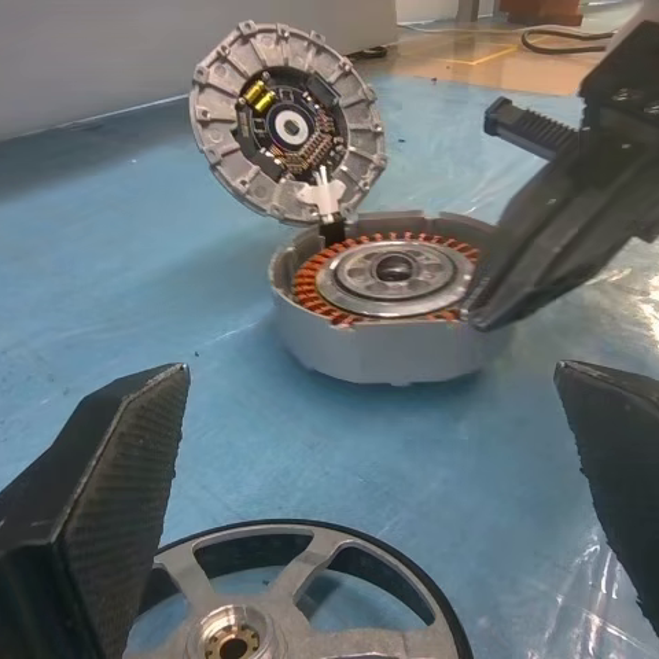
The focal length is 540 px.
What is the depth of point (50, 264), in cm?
30.0
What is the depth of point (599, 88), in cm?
15.7
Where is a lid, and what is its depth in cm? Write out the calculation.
Location: (288, 129)
Edge pixels: (214, 51), (362, 198)
Span in pixels = sqrt((362 - 214)^2 + (198 - 51)^2) = 209 px
True span: about 8.6 cm
Depth = focal length * true span / span in pixels = 540 * 8.6 / 209 = 22.2 cm
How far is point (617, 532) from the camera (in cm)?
8.2
